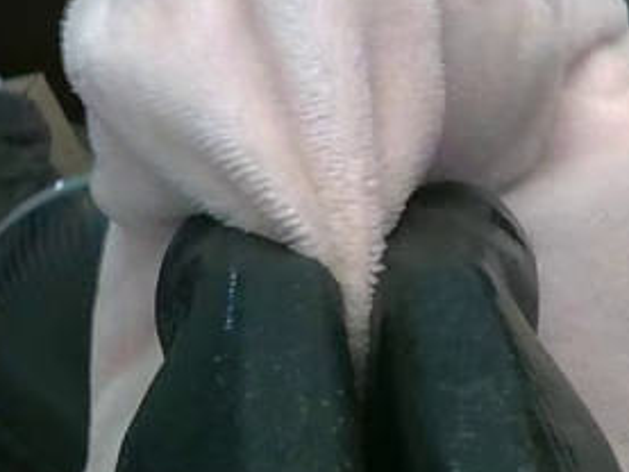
From where this photo was taken, how far away is the spot at (541, 184)? Use cm.
11.3cm

From where this photo was taken, how far away is the spot at (337, 237)? Use cm.
7.7cm

From where this photo was taken, how far away is the spot at (591, 212)? Use cm.
11.0cm

From where this photo was taken, how far away is the spot at (393, 110)? Use cm.
8.6cm

From where this photo was taken, how far away is the spot at (350, 64)? Use cm.
8.3cm

From where this photo was taken, how far away is the spot at (14, 282)? Use cm.
68.9cm

